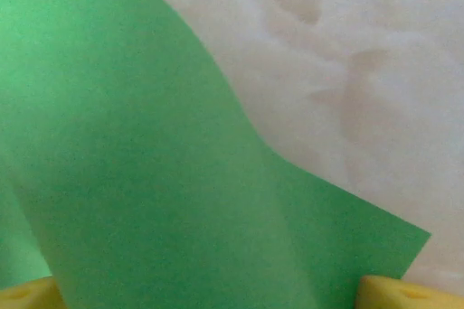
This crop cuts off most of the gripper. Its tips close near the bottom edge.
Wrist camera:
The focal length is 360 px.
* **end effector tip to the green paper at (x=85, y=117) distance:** 59 millimeters
